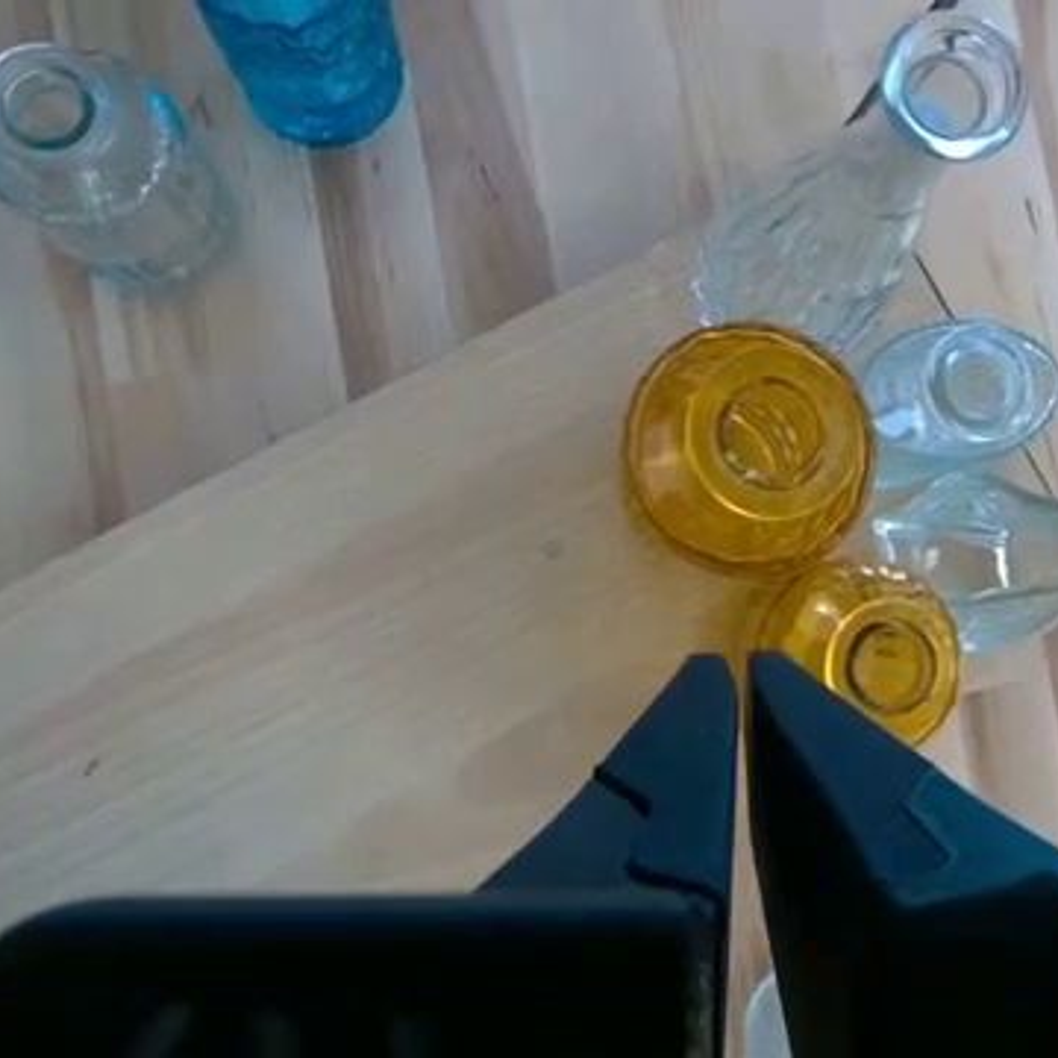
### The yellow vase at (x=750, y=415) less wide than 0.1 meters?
Yes.

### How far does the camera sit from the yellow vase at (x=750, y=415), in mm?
~253 millimeters.

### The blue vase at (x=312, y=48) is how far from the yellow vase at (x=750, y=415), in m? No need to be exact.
~0.20 meters.

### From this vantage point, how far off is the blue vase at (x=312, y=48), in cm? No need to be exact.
~31 centimeters.

